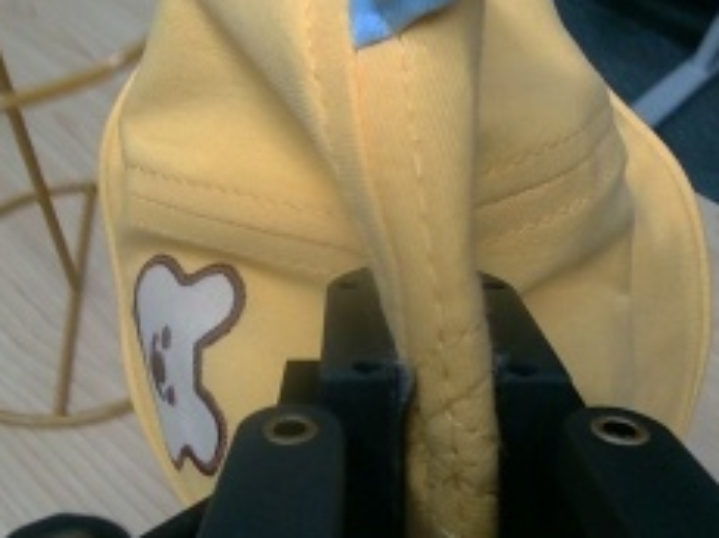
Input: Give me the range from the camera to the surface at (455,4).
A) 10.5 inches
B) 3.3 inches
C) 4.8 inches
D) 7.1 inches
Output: B)
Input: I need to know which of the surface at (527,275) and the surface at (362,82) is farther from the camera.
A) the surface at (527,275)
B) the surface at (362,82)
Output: A)
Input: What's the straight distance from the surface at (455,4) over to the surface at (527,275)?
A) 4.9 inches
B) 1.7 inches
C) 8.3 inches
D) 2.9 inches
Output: D)
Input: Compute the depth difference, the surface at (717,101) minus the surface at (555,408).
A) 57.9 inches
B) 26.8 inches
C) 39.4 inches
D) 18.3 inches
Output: A)
